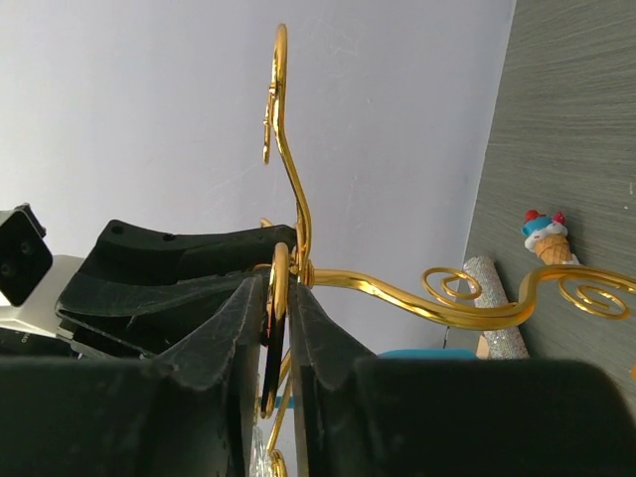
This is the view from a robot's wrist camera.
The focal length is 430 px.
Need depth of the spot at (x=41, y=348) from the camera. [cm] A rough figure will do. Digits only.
25

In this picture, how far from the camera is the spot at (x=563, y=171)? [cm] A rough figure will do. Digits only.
49

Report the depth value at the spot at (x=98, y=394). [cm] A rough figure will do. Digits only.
3

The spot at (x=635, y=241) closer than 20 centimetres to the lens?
No

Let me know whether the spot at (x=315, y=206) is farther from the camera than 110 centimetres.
No

